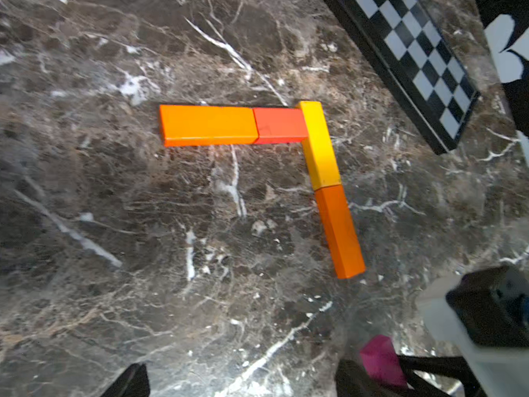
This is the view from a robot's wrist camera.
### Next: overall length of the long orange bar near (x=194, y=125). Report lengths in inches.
About 3.5 inches, I think.

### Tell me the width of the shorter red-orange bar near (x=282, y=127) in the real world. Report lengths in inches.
1.3 inches or so.

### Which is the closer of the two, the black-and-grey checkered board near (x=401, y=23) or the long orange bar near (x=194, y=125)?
The long orange bar is closest.

